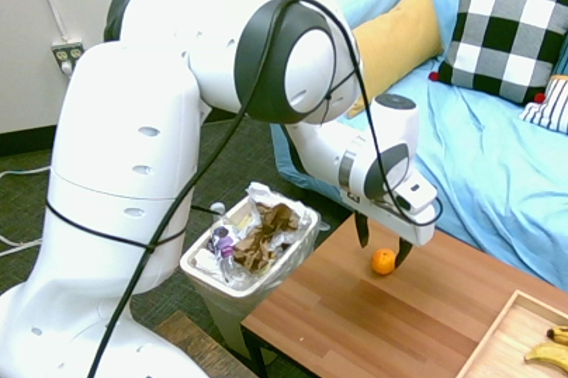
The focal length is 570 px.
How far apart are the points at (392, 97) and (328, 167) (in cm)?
15.8
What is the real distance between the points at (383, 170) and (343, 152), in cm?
6.8
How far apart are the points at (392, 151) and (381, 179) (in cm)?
4.9
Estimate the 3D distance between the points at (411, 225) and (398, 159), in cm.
17.6
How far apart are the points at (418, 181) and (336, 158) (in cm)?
18.5
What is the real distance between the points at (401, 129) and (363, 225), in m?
0.279
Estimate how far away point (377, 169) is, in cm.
84.7
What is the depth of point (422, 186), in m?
0.985
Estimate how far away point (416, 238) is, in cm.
101.6
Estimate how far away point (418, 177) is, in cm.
99.4
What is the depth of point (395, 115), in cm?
87.6
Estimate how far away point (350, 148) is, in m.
0.863
